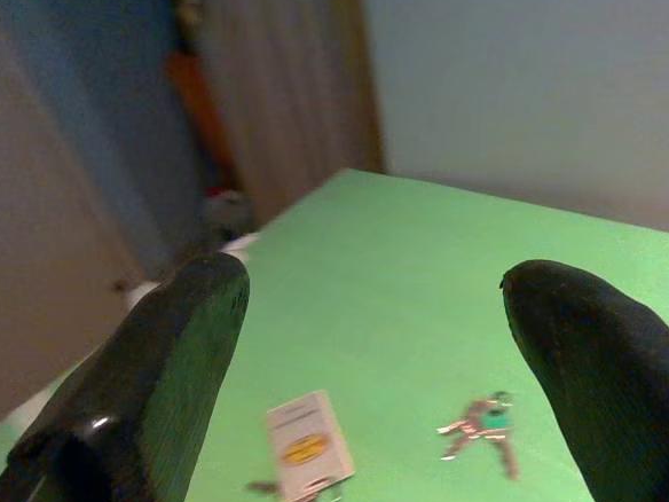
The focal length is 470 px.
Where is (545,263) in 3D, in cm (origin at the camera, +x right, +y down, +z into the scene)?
(4.3, 0.2, 9.5)

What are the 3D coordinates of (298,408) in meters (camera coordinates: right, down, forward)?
(-0.029, 0.127, 0.379)

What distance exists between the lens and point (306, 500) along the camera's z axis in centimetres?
31.9

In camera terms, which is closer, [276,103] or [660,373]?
[660,373]

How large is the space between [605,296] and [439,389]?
12.04 inches

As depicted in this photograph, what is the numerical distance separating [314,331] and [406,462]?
0.156m

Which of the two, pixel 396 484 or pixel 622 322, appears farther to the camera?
pixel 396 484

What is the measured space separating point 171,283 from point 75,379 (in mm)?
24

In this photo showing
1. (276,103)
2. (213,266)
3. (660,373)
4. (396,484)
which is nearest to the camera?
(660,373)

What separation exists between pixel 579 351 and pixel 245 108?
3.038 feet

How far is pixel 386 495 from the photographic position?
0.309 meters

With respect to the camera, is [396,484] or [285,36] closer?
[396,484]

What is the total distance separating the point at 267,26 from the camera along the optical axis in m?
0.791

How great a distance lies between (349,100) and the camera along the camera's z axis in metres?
0.789

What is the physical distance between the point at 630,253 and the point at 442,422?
256 mm

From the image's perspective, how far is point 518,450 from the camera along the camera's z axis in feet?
1.020

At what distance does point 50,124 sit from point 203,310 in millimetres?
1063

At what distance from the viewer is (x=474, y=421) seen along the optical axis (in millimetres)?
335

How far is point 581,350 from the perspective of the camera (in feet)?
0.243

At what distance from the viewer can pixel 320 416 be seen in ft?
1.208

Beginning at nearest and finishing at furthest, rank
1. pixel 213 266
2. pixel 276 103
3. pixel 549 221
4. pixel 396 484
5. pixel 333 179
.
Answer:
pixel 213 266 < pixel 396 484 < pixel 549 221 < pixel 333 179 < pixel 276 103

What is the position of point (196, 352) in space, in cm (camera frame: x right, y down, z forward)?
(-2.2, 1.6, 7.4)

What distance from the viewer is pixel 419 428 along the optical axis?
34.2 centimetres
